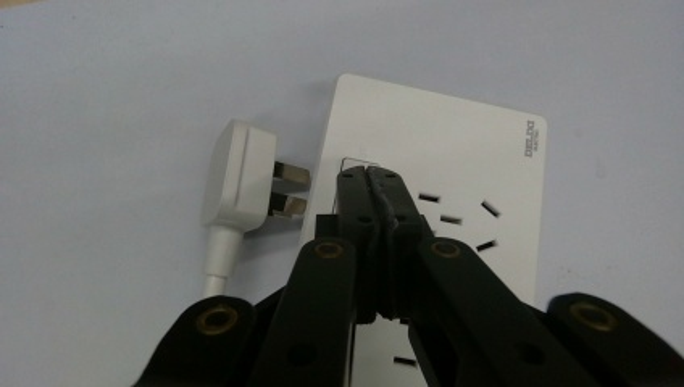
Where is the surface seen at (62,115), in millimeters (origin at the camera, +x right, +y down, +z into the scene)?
(-119, -33, 148)

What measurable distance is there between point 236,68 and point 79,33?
71mm

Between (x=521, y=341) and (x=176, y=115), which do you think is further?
(x=176, y=115)

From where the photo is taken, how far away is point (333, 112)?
13.1cm

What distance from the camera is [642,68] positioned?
17.4 cm

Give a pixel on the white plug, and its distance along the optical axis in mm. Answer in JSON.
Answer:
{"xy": [244, 171], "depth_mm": 114}

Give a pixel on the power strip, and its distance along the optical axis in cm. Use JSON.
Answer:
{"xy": [452, 170], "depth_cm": 13.0}

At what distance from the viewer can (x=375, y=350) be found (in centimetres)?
11.6

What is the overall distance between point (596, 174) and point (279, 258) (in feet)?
0.489

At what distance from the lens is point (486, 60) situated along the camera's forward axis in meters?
0.168

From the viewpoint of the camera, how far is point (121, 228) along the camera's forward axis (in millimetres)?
141

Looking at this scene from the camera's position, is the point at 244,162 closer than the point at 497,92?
Yes

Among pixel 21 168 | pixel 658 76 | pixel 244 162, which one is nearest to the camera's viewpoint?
pixel 244 162

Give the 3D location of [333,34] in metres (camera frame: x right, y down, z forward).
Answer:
(-0.003, -0.075, 0.165)

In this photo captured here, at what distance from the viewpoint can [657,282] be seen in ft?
0.503

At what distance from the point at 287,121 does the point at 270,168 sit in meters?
0.042

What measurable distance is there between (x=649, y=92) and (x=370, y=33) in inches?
5.57

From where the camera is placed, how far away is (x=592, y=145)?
0.537 feet

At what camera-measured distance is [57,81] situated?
150mm
